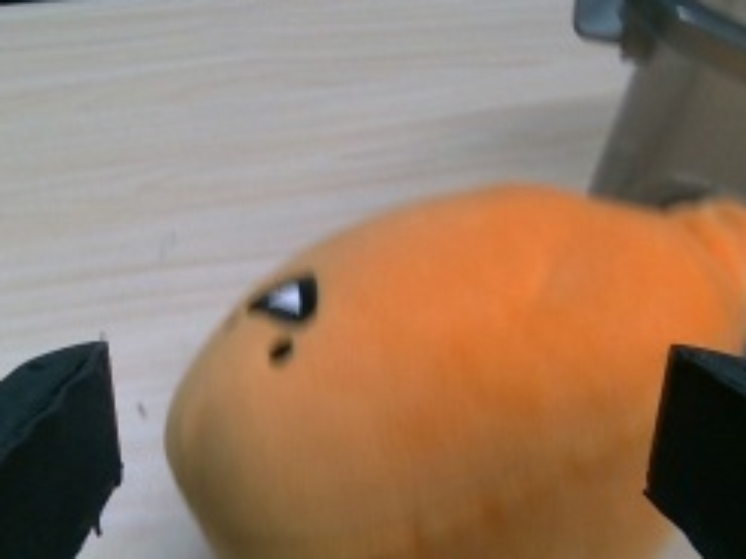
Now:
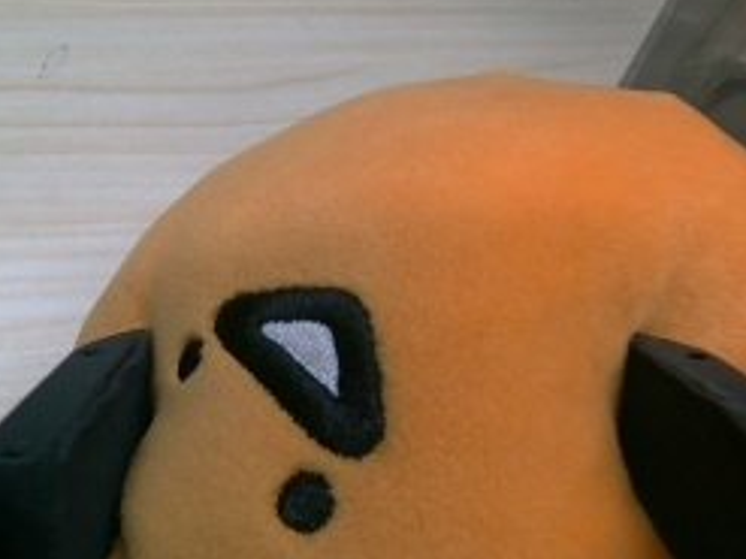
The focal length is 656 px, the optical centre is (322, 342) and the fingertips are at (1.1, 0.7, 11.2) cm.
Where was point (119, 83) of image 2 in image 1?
[214, 257]
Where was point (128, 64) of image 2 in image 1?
[219, 243]
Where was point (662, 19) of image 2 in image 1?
[606, 150]
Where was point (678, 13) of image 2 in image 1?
[616, 145]
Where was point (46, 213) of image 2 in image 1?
[180, 357]
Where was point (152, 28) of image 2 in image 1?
[232, 214]
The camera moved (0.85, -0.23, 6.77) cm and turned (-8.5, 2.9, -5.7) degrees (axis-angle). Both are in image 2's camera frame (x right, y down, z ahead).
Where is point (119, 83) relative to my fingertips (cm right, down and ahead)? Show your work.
In image 1: (214, 257)
Lens distortion: small
With the camera's turn undone = (214, 257) rotated by (8.5, -2.9, 5.7) degrees = (190, 142)
Parallax in x = 190 - 119 = 71 px
Pixels from centre = 190 - 322 = -132 px
Depth = (focal length × move right - pixels from centre × move ahead) / parallax = (656 × 0.85 - (-132) × 6.77) / 71 = (557.6 - (-893.64)) / 71 = 1451.24 / 71 = 20.4 cm
Right of the camera = (x - centre x) × depth / focal length = (119 - 322) × 20.4 / 656 = -6.3 cm
Down from the camera = (y - centre y) × depth / focal length = (83 - 342) × 20.4 / 656 = -8.1 cm
Offset = (right, down, depth) - fingertips = (-6.3, -8.1, 20.4) - (1.1, 0.7, 11.2) = (-7.4, -8.8, 9.2) cm
Is that point where the fingertips would close? no
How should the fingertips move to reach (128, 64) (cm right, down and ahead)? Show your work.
In image 1: (219, 243)
Lens distortion: small
With the camera's turn undone = (219, 243) rotated by (8.5, -2.9, 5.7) degrees = (196, 127)
Parallax in x = 196 - 128 = 68 px
Pixels from centre = 196 - 322 = -126 px
Depth = (focal length × move right - pixels from centre × move ahead) / parallax = (656 × 0.85 - (-126) × 6.77) / 68 = (557.6 - (-853.02)) / 68 = 1410.62 / 68 = 20.7 cm
Right of the camera = (x - centre x) × depth / focal length = (128 - 322) × 20.7 / 656 = -6.1 cm
Down from the camera = (y - centre y) × depth / focal length = (64 - 342) × 20.7 / 656 = -8.8 cm
Offset = (right, down, depth) - fingertips = (-6.1, -8.8, 20.7) - (1.1, 0.7, 11.2) = (-7.2, -9.5, 9.5) cm
Is that point where the fingertips would close? no
